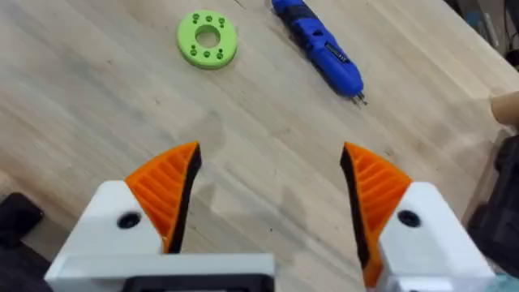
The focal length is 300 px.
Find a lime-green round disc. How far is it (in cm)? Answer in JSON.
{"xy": [204, 20], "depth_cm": 44.7}
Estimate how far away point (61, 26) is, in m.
0.417
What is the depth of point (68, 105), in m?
0.403
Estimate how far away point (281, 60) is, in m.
0.488
